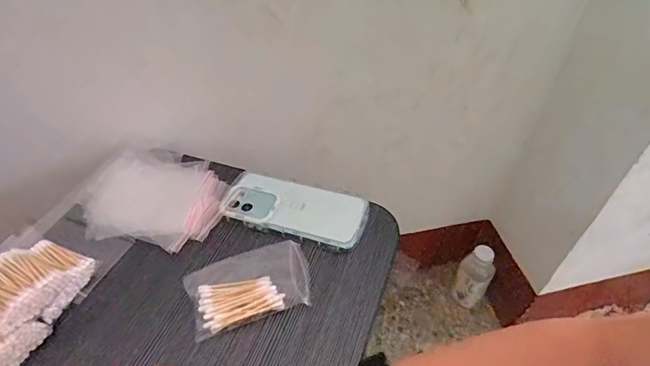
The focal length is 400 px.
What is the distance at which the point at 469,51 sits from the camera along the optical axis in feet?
1.687

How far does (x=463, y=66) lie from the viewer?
546mm

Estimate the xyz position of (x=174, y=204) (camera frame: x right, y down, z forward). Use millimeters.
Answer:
(-177, 26, 473)

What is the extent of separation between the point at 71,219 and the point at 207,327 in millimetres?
233

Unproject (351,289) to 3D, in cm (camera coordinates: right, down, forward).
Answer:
(2.8, 11.3, 42.4)

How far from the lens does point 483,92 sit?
576 millimetres

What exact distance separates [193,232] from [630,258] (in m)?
0.701

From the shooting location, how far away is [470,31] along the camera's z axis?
0.482m

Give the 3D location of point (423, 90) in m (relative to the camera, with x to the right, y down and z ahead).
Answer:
(0.151, -0.140, 0.609)

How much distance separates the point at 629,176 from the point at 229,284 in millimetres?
563

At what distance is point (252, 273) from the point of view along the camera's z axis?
0.415 metres

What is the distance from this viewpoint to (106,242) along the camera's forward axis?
0.453 m

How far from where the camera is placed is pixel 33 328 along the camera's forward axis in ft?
1.212

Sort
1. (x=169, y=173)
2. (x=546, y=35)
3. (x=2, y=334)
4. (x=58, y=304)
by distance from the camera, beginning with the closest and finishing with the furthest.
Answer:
(x=2, y=334)
(x=58, y=304)
(x=546, y=35)
(x=169, y=173)

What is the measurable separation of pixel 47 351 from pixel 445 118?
0.599 m

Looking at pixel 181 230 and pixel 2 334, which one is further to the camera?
pixel 181 230

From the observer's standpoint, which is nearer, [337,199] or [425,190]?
[337,199]

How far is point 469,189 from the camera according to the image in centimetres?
74.2

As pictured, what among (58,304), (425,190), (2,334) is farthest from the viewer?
(425,190)

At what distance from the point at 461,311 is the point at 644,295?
413mm

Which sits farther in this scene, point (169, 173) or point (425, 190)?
point (425, 190)

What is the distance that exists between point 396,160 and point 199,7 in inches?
16.37

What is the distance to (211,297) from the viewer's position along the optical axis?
39.1 centimetres
